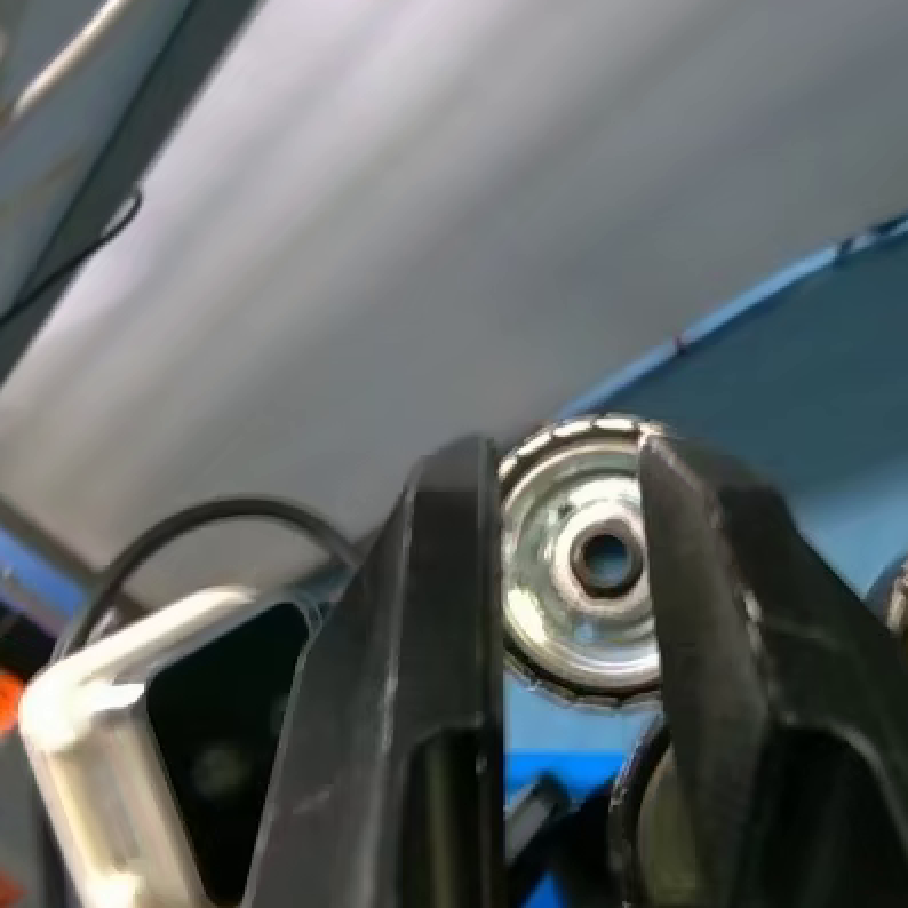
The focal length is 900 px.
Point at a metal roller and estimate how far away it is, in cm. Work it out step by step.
Position in the image: (575, 559)
Edge pixels: (577, 700), (580, 419)
Span in pixels = √((580 - 577)² + (700 - 419)²) = 281 px
Real span ≈ 3.4 cm
Distance = focal length × real span / span in pixels = 900 × 3.4 / 281 = 10.9 cm
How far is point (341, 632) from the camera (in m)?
0.071
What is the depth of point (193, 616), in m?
0.148
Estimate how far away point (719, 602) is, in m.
0.071
